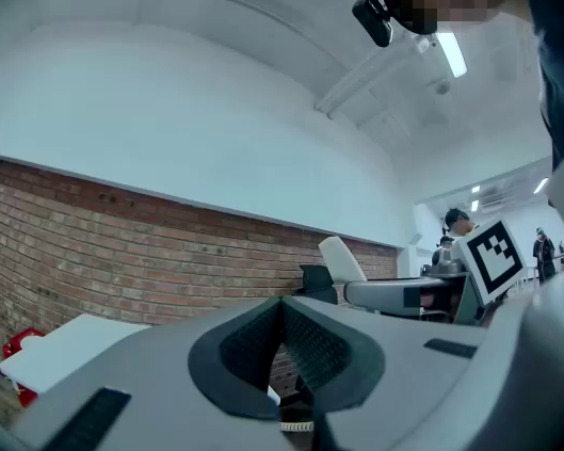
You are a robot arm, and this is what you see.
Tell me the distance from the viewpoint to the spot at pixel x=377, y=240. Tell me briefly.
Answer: Estimated at 1603 mm.
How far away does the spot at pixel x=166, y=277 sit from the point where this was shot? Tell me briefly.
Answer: The depth is 710 mm.
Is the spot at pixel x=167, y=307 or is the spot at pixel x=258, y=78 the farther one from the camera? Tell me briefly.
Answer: The spot at pixel x=258, y=78 is more distant.
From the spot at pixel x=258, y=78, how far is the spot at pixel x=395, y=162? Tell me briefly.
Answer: I'd say 2564 mm.
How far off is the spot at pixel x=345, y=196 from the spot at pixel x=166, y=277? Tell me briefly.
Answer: That's roughly 1481 mm.
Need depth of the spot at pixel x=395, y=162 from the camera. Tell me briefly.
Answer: That's 2411 mm.
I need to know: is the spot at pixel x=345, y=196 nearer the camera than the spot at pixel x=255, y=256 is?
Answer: no
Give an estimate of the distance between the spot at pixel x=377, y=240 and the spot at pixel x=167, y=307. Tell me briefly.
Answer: Best guess: 1882 mm.
